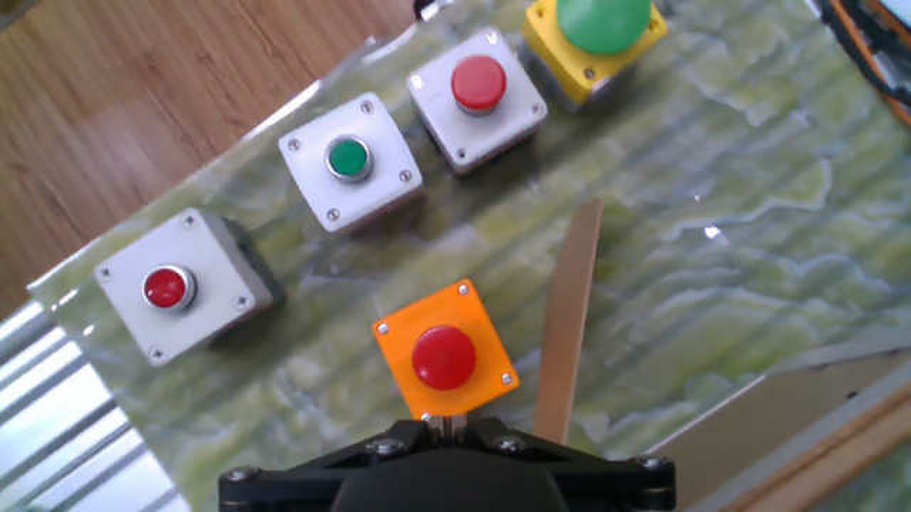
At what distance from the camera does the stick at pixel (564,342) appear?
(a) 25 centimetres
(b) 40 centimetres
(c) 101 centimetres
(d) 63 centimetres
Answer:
b
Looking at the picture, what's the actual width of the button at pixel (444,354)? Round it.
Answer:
4 centimetres
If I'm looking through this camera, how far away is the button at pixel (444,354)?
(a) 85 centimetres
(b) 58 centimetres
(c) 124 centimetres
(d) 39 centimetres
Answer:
d
